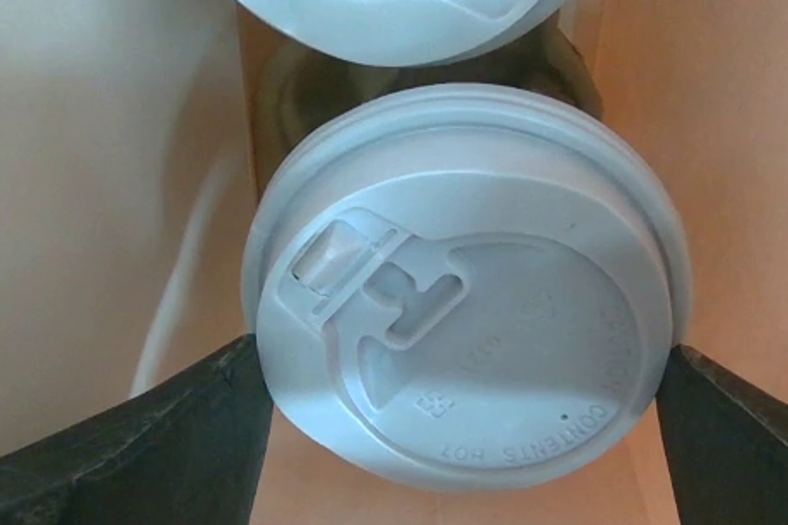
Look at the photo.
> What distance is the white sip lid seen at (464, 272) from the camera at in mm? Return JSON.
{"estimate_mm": 129}
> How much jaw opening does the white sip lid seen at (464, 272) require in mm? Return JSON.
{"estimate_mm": 82}
